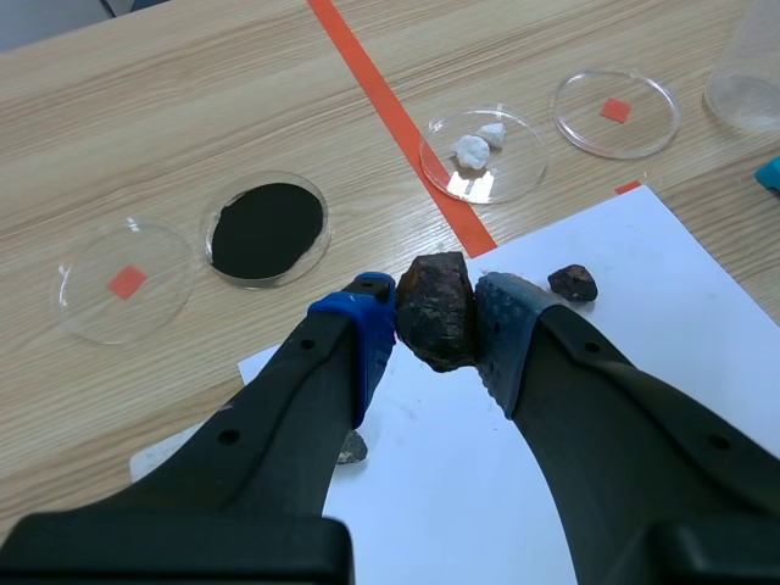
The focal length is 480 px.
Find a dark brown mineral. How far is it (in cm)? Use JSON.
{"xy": [438, 311], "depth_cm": 13.1}
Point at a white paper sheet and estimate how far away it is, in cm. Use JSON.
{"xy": [668, 319], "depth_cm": 28.6}
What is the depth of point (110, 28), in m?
0.44
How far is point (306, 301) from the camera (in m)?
0.30
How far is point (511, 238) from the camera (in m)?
0.32
